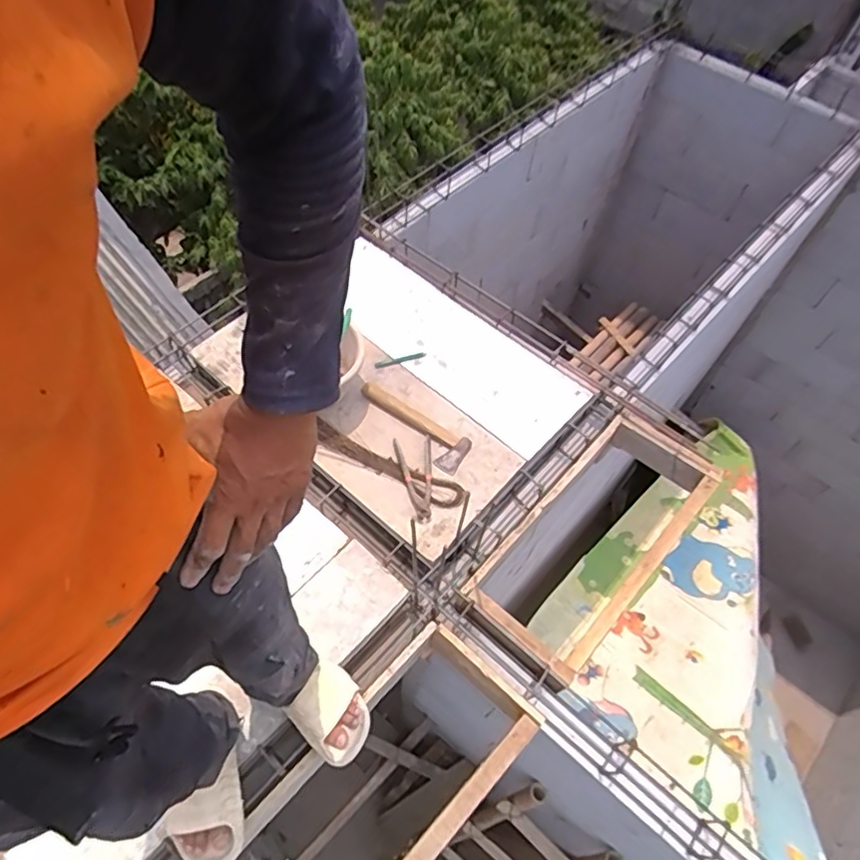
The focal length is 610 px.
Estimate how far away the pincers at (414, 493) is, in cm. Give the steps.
Endpoints: (425, 439), (427, 521)
True size ≈ 19.3 cm
Apparent size = √((427 - 425)² + (521 - 439)²) = 82 px
Depth = focal length × true size / apparent size = 610 × 19.3 / 82 = 143.6 cm
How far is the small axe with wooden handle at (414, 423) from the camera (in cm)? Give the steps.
Endpoints: (361, 389), (469, 452)
True size ≈ 31.1 cm
Apparent size = √((469 - 361)² + (452 - 389)²) = 125 px
Depth = focal length × true size / apparent size = 610 × 31.1 / 125 = 151.8 cm
